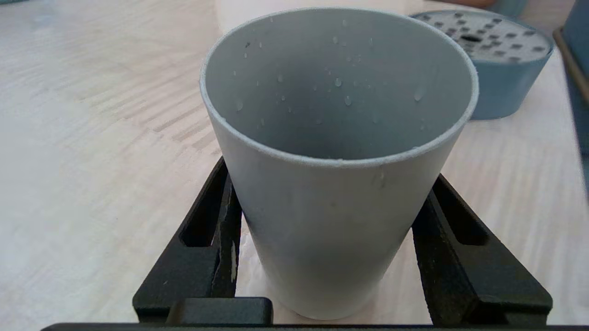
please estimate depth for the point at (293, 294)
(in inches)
4.8 in

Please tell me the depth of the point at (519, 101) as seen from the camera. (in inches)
10.2 in

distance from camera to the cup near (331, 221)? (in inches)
3.0 in

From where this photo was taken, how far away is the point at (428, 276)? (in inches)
3.7 in

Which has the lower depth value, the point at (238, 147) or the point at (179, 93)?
The point at (238, 147)

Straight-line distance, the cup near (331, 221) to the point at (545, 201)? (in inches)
7.6 in

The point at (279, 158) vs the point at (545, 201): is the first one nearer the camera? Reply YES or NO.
YES

